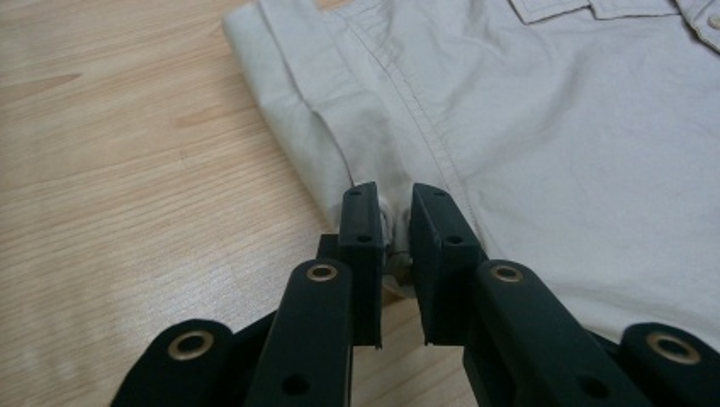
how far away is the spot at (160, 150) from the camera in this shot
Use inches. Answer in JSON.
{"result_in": 6}
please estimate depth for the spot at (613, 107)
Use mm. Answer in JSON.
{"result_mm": 155}
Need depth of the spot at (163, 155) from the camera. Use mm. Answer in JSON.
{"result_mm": 149}
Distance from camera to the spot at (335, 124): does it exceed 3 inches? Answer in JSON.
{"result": true}
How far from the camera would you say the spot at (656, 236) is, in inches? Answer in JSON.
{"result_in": 5}
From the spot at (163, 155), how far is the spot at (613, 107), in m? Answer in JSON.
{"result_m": 0.19}
